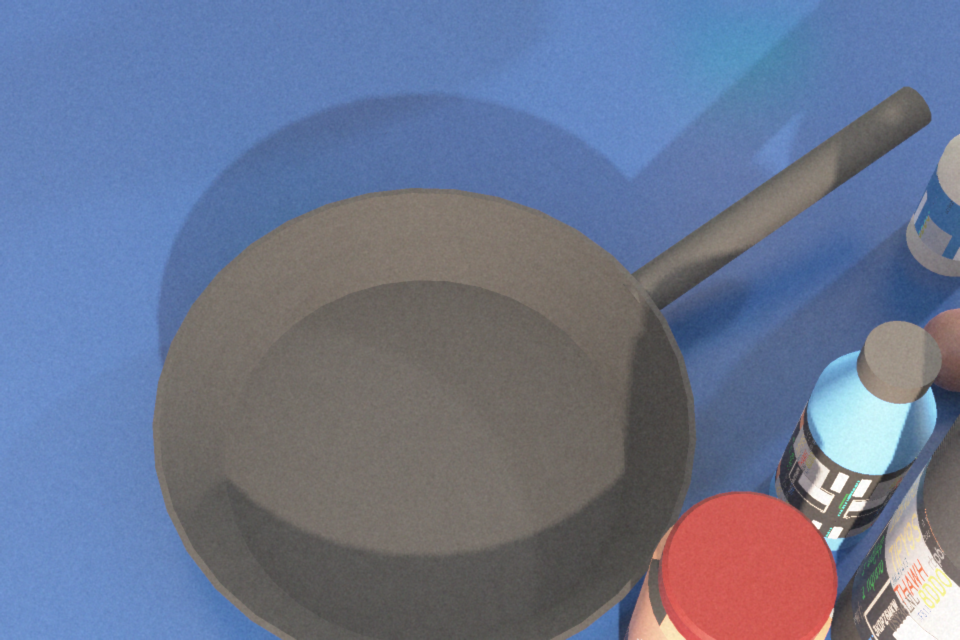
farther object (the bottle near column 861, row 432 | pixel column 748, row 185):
pixel column 748, row 185
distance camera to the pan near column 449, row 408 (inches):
29.4
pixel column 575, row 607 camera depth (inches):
26.6
